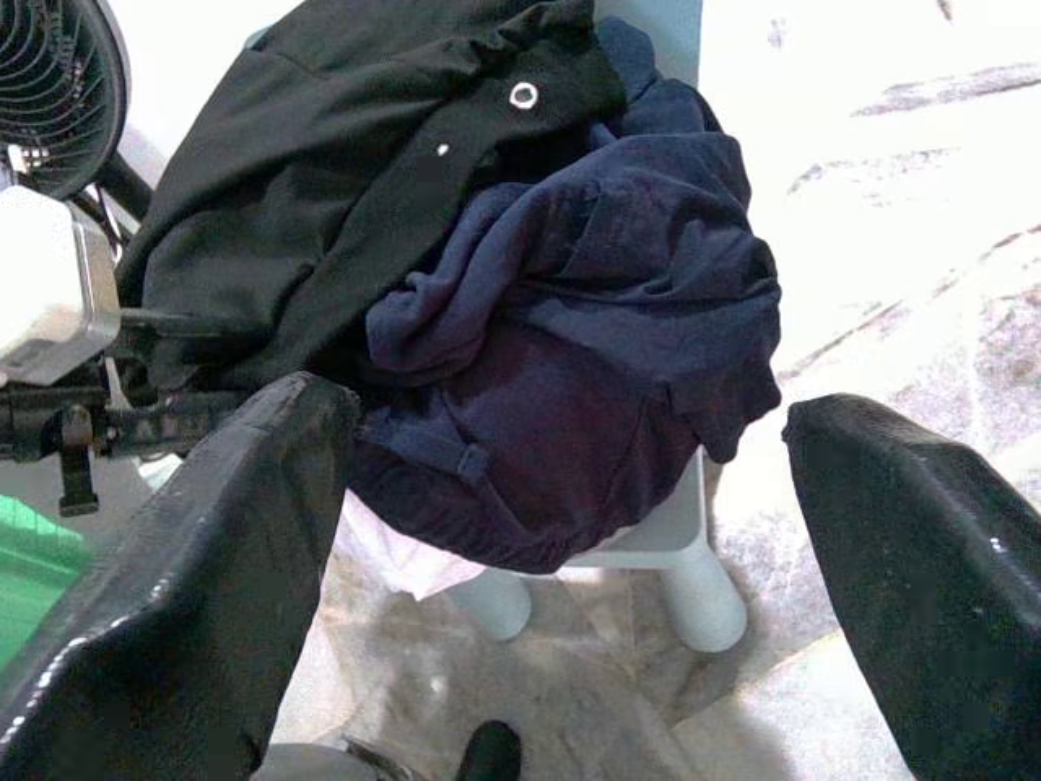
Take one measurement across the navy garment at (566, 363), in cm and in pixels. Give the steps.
Physical size: about 27.5 cm
Edges: (424, 539), (739, 153)
Size in pixels = sqrt((739 - 424)^2 + (539 - 153)^2) = 498 px
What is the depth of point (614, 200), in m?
0.278
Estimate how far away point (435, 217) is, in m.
0.296
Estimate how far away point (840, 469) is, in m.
0.083
